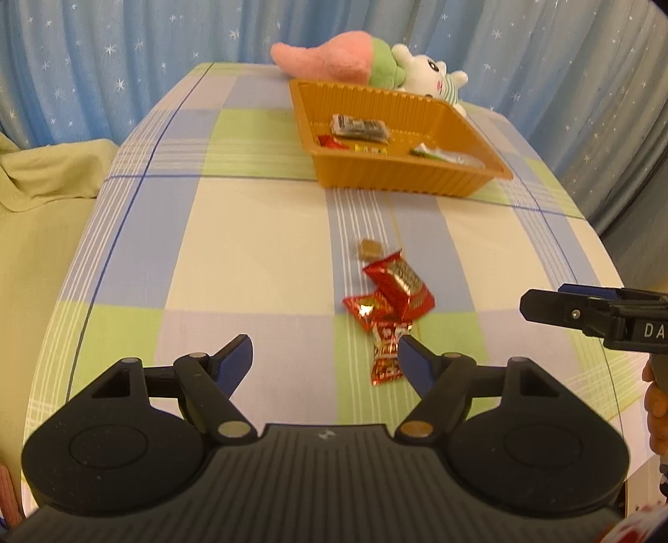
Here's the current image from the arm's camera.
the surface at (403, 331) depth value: 24.5 centimeters
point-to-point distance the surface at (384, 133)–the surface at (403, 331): 30.6 centimeters
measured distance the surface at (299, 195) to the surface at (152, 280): 18.4 centimeters
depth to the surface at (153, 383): 8.4 centimeters
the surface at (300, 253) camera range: 29.8 centimeters
